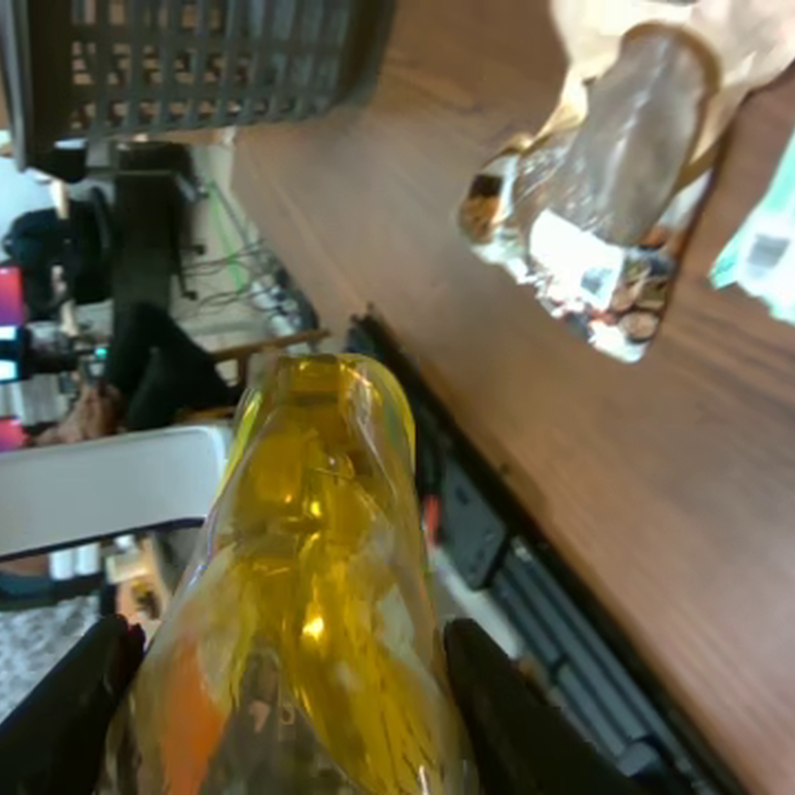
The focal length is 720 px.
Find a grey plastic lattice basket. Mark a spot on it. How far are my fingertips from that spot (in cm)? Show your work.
Where the fingertips would meet: pixel (306, 656), depth ≈ 9.5 cm
Grey plastic lattice basket: pixel (124, 67), depth ≈ 48.3 cm
Ahead = object depth − fingertip depth = 48.3 − 9.5 = 38.8 cm
Right of the fingertips ≈ -12.4 cm
Down from the fingertips ≈ -25.6 cm
Distance = √(ahead² + right² + down²) = √(38.8² + (-12.4)² + (-25.6)²) = 48.1 cm
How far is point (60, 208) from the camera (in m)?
3.448
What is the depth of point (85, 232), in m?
3.385
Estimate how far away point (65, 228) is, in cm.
334.2
